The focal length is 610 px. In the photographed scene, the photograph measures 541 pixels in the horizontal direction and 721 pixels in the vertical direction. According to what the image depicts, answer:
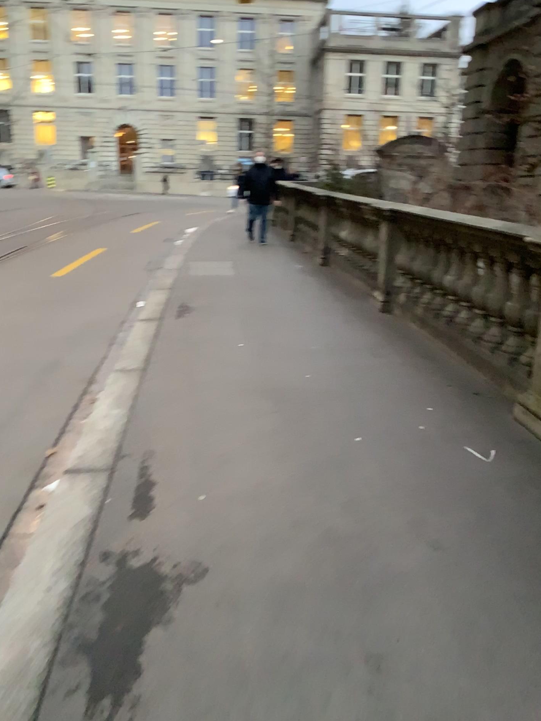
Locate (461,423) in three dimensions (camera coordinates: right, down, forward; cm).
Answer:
(111, 36, 354)

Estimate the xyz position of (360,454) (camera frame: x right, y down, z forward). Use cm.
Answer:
(47, 49, 317)

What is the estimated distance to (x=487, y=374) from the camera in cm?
416

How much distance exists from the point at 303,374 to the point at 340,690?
106 inches

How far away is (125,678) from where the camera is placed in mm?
1795

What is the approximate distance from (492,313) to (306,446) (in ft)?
6.28

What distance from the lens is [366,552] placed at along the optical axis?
238cm

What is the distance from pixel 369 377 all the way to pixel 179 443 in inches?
60.8

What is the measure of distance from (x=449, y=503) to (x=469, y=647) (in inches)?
33.5

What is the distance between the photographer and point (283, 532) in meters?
2.52

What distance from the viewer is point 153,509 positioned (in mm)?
2681

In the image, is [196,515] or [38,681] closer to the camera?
[38,681]

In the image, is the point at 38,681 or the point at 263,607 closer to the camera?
the point at 38,681

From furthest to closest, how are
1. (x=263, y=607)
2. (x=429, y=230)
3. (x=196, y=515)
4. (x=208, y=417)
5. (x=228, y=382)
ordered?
(x=429, y=230) > (x=228, y=382) > (x=208, y=417) > (x=196, y=515) > (x=263, y=607)

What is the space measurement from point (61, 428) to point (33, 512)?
0.98 meters

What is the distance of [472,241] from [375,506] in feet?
8.11

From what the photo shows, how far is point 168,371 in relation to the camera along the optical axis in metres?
4.39

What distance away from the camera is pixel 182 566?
2299mm

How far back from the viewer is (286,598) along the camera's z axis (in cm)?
214

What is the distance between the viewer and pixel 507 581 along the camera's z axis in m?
2.21

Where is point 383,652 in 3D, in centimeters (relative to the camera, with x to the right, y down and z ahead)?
(35, 91, 190)

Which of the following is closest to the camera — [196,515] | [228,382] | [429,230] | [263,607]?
[263,607]
